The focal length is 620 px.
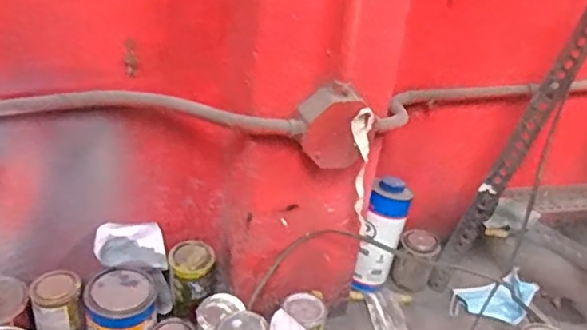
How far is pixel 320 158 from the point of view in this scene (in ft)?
2.70

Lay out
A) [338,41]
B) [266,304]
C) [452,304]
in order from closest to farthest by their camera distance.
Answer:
[338,41] < [266,304] < [452,304]

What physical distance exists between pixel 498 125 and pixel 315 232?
435 mm

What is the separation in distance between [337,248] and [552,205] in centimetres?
43.1

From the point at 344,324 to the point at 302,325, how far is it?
0.639ft

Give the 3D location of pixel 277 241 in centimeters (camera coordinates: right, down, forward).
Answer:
(-2.4, 11.5, 92.0)

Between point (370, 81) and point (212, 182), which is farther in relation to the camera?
point (212, 182)

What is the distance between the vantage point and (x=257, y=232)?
0.91 metres

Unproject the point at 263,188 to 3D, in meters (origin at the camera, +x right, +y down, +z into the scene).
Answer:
(-0.043, 0.034, 0.882)

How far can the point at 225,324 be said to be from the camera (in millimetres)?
816

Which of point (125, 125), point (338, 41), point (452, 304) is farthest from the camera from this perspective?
point (452, 304)

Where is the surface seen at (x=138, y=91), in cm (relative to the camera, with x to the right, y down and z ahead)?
(-21.3, -10.1, 85.4)

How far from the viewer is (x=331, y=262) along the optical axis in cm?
98.3

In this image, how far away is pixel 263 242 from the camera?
3.002 feet

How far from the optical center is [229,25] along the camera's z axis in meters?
0.86

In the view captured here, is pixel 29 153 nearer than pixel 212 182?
Yes

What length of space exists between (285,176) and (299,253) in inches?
5.55

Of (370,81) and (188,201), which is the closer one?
(370,81)

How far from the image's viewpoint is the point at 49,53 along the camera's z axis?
0.80 m

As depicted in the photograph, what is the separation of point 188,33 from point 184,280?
377mm

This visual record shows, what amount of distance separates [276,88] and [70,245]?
16.14 inches

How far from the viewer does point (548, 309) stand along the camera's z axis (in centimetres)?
114.3

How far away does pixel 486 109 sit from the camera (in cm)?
111.6
